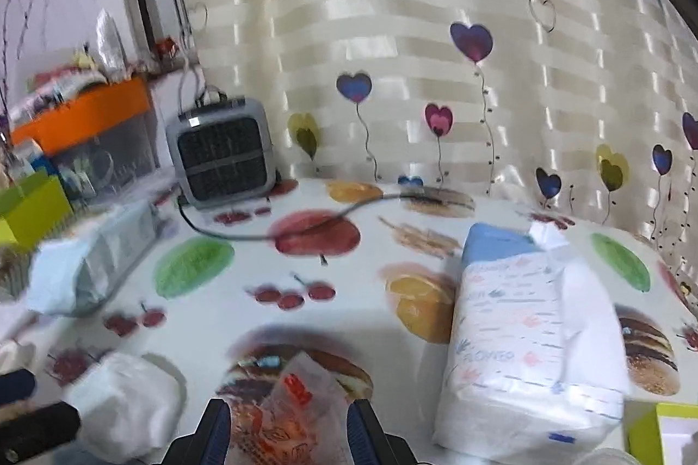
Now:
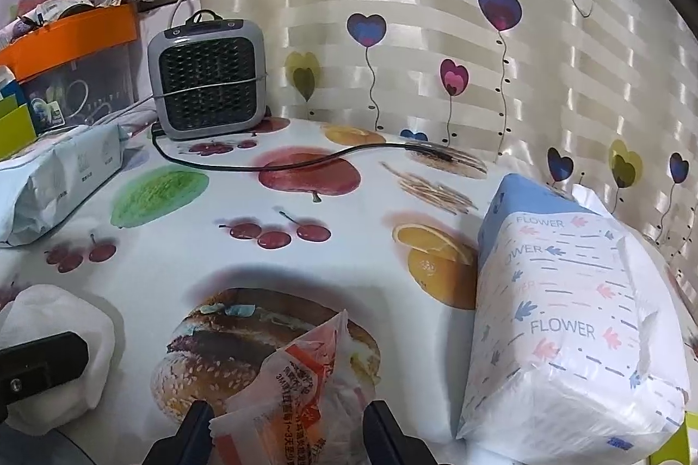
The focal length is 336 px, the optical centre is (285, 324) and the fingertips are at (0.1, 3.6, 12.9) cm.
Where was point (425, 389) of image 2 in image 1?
[408, 409]
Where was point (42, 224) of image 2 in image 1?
[98, 296]
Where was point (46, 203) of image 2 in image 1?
[99, 278]
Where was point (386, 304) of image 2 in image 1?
[380, 346]
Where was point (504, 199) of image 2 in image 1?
[467, 250]
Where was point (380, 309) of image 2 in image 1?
[375, 351]
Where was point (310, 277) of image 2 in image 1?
[320, 330]
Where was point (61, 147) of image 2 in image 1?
[105, 229]
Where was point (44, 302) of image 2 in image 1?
[125, 367]
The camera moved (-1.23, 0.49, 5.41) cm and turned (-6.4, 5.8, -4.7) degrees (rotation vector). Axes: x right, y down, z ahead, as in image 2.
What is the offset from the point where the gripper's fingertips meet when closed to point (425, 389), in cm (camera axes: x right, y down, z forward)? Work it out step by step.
Same point in image 1: (408, 409)
Lens distortion: small
With the camera's turn undone = (408, 409) rotated by (6.4, -5.8, 4.7) degrees = (363, 376)
Parallax in x = 363 − 425 = -62 px
Pixels from centre = 363 − 285 = 78 px
Depth = (focal length × move right − pixels from centre × move ahead) ÷ parallax = (336 × (-1.23) − 78 × 5.41) ÷ (-62) = (-413.28 − 421.98) ÷ (-62) = -835.26 ÷ (-62) = 13.5 cm
Right of the camera ≈ 6.1 cm
Down from the camera ≈ 2.8 cm
From the fingertips = (right, down, depth) − fingertips = (6.1, 2.8, 13.5) − (0.1, 3.6, 12.9) = (6.0, -0.8, 0.6) cm
Between the fingers? no
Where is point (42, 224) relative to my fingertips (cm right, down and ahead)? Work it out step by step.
Same point in image 1: (98, 296)
Lens distortion: too large to triangulate
Depth by eye ≈ 19.7 cm
Right of the camera ≈ -18.4 cm
Down from the camera ≈ -7.6 cm
From the fingertips = (right, down, depth) − fingertips = (-18.4, -7.6, 19.7) − (0.1, 3.6, 12.9) = (-18.5, -11.2, 6.8) cm
Between the fingers? no
